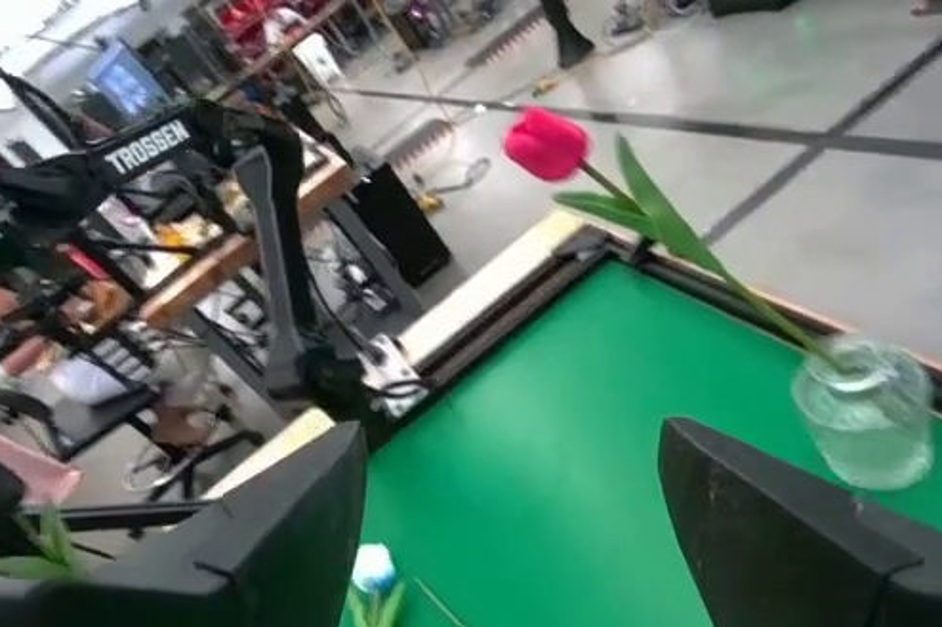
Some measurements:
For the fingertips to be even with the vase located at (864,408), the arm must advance 24.6cm.
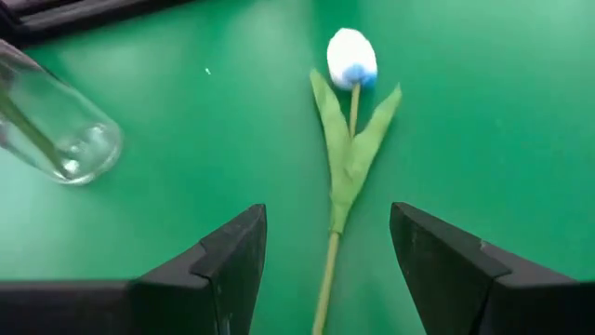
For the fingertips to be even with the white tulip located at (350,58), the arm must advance 13.7cm.
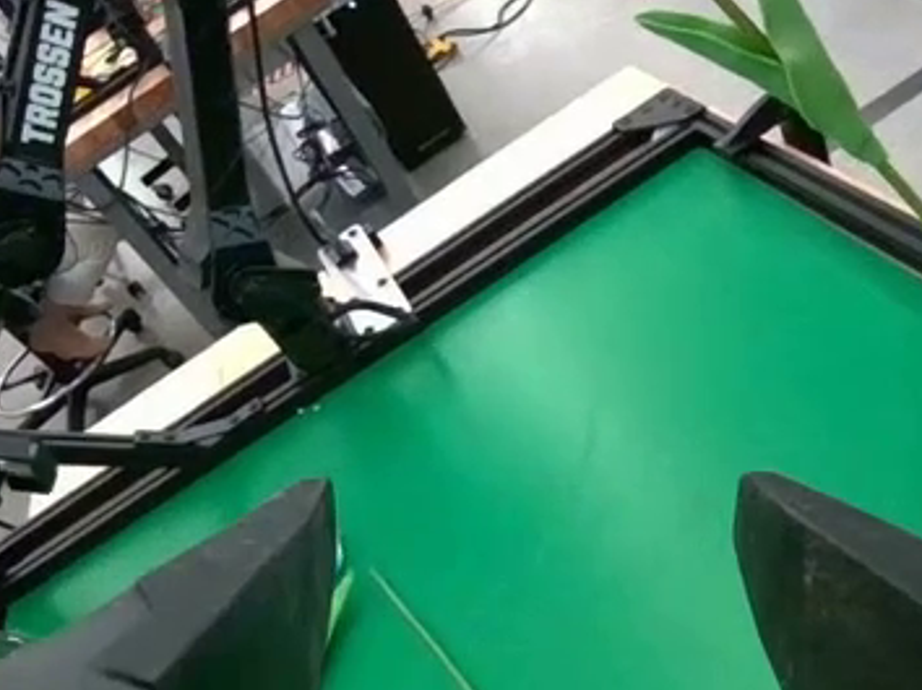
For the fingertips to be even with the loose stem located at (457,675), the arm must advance 30.2cm.
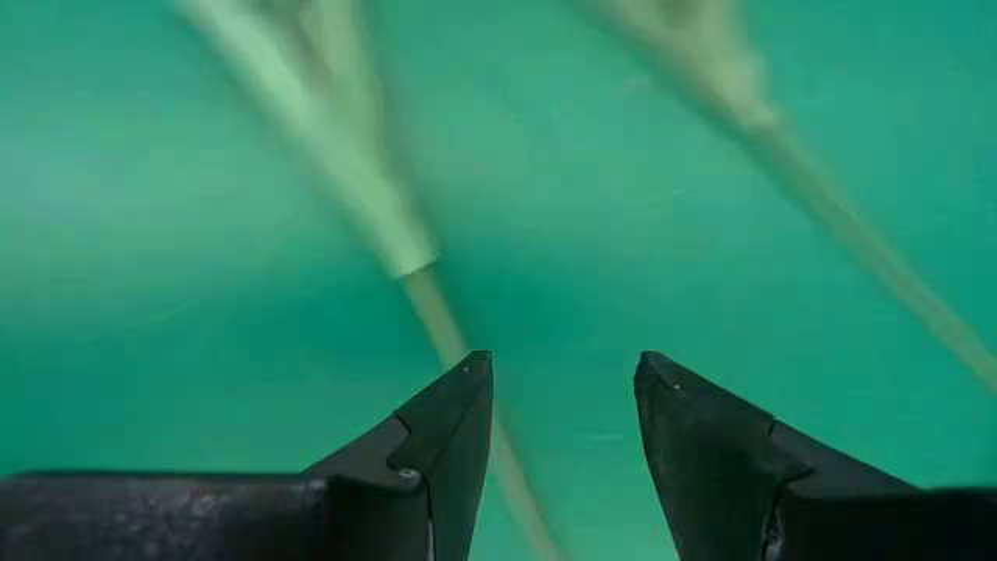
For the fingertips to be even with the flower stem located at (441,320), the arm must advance 6.6cm.
